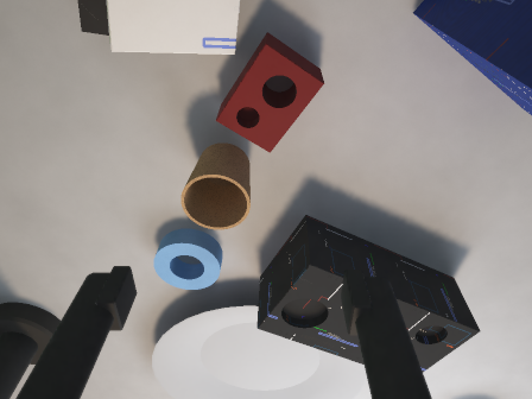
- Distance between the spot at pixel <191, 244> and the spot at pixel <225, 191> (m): 0.06
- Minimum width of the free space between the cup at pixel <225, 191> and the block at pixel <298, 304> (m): 0.06
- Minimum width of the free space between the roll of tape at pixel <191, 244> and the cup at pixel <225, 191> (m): 0.05
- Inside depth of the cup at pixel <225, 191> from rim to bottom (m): 0.05
